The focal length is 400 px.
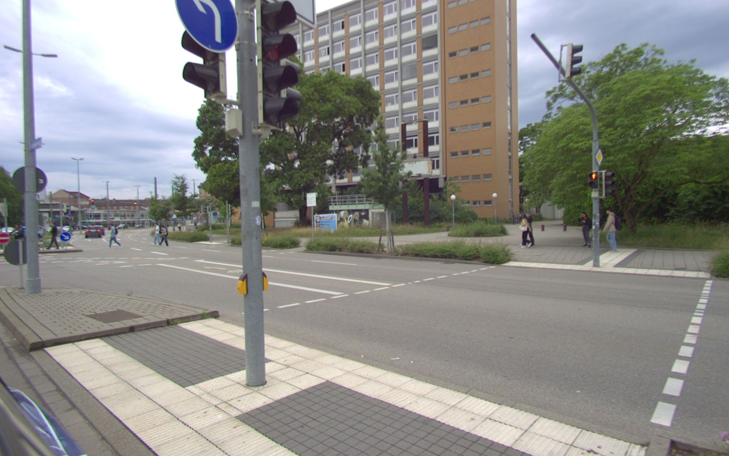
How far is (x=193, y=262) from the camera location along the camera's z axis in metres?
19.0

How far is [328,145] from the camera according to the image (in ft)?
141

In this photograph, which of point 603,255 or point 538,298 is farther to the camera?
point 603,255

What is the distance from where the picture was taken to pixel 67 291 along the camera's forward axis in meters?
10.4

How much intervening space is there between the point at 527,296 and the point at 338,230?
87.2 feet

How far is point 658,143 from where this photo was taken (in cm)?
1769

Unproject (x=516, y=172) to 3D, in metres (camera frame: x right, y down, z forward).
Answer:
(25.73, -9.11, 67.82)

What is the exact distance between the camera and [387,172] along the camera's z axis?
19229mm

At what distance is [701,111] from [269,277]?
16667 mm

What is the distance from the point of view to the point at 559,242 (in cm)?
2256

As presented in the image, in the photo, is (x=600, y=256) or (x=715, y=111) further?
(x=715, y=111)

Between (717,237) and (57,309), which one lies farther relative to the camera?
(717,237)

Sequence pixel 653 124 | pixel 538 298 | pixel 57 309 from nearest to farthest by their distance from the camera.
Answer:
pixel 57 309 → pixel 538 298 → pixel 653 124

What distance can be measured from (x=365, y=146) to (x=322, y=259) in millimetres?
26838

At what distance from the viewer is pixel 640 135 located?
600 inches

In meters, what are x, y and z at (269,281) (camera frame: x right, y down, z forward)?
(-2.86, 1.57, 12.03)

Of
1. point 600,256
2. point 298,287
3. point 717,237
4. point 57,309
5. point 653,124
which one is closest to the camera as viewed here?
point 57,309

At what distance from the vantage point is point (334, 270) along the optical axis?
14.5 m

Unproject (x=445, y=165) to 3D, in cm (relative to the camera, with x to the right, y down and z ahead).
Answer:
(1226, -921, 6049)

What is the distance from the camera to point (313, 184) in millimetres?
41553

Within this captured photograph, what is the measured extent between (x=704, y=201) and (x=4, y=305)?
1222 inches

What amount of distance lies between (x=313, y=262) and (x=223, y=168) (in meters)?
28.0

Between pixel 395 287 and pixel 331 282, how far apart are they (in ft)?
7.06
